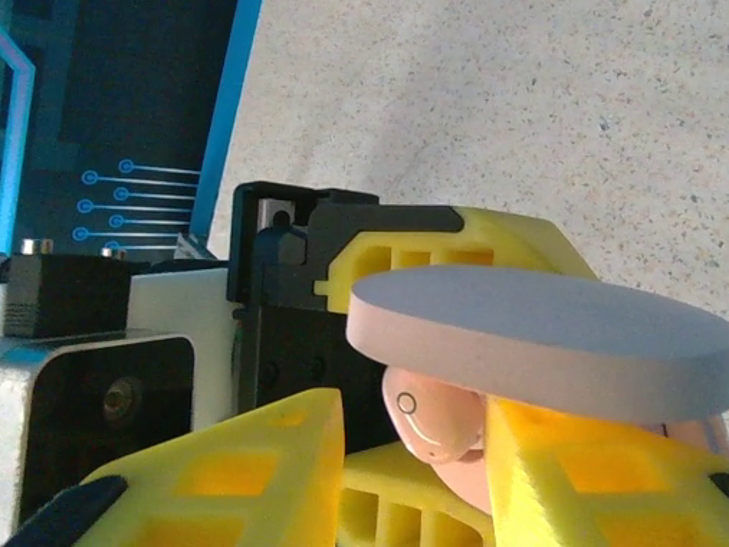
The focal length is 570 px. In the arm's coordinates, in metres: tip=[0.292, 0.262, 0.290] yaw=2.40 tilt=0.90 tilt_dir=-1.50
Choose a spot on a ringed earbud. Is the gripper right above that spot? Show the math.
Ringed earbud: pixel (432, 418)
Going straight down, the gripper lands at: (434, 410)
Error right in the image ≈ -0.001 m
Error up in the image ≈ -0.002 m
Image right, in the arm's axes = (cos(yaw), sin(yaw)) = (cos(2.40), sin(2.40)) = (-0.737, 0.675)
Image up, in the arm's axes = (-sin(yaw), cos(yaw)) = (-0.675, -0.737)
Move = error right × image right + error up × image up = -0.001 × (-0.737, 0.675) + (-0.002) × (-0.675, -0.737) = (0.002, 0.001) m
Goal = tip + move = (0.292, 0.262) + (0.002, 0.001) = (0.294, 0.263) m
Length of the move = √(0.002² + 0.001²) = 0.002 m
Lined up (within 0.02 m)? 0.002 < 0.02, so yes
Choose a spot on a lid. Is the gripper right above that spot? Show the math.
Lid: pixel (547, 338)
Going straight down, the gripper lands at: (434, 410)
Error right in the image ≈ 0.030 m
Error up in the image ≈ 0.015 m
Image right, in the arm's axes = (cos(yaw), sin(yaw)) = (cos(2.40), sin(2.40)) = (-0.737, 0.675)
Image up, in the arm's axes = (-sin(yaw), cos(yaw)) = (-0.675, -0.737)
Move = error right × image right + error up × image up = 0.030 × (-0.737, 0.675) + 0.015 × (-0.675, -0.737) = (-0.032, 0.009) m
Goal = tip + move = (0.292, 0.262) + (-0.032, 0.009) = (0.260, 0.271) m
Length of the move = √((-0.032)² + 0.009²) = 0.033 m
Lined up (within 0.02 m)? 0.033 ≥ 0.02, so no
